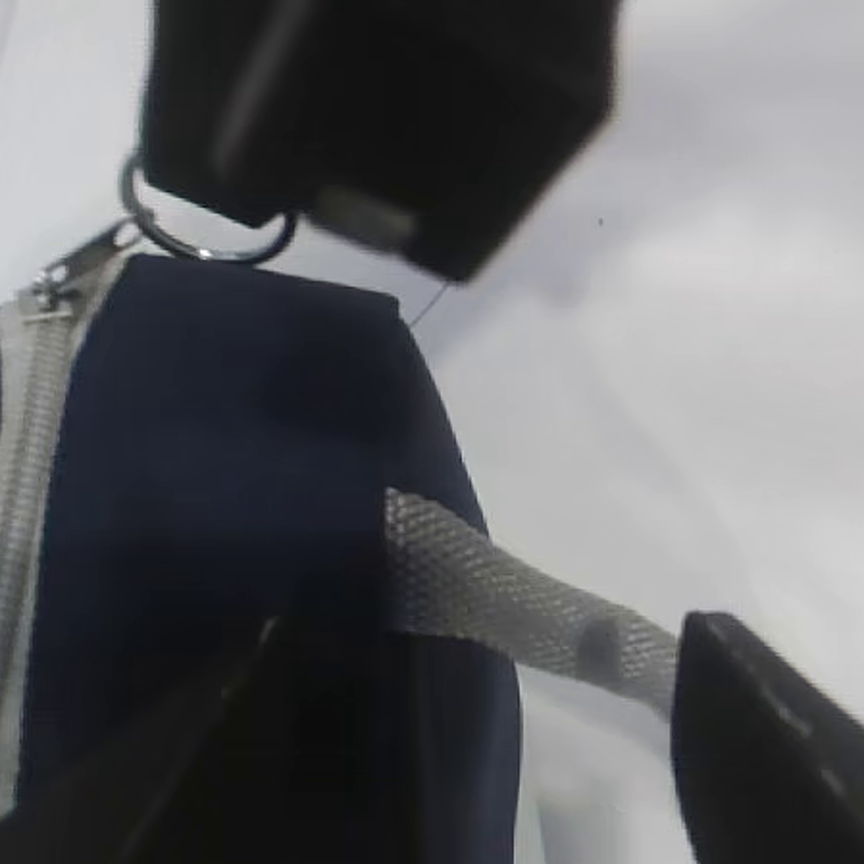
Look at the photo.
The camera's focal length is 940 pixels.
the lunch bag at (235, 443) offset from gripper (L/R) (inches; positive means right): -1.4
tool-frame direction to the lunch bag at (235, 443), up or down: up
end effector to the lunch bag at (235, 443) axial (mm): 25
